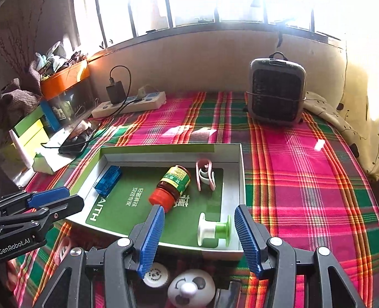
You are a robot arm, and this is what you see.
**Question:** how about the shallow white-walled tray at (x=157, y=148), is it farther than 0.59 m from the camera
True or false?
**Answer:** False

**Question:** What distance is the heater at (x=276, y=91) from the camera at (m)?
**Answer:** In camera coordinates, the heater at (x=276, y=91) has a depth of 0.271 m.

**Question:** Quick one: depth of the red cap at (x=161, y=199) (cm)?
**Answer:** The camera is separated from the red cap at (x=161, y=199) by 18.1 cm.

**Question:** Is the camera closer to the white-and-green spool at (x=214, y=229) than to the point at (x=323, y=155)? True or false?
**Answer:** True

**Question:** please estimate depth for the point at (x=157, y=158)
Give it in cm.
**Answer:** From the viewpoint of this photo, the point at (x=157, y=158) is 26.6 cm away.

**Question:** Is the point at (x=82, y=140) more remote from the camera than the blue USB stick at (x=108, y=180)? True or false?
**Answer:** True

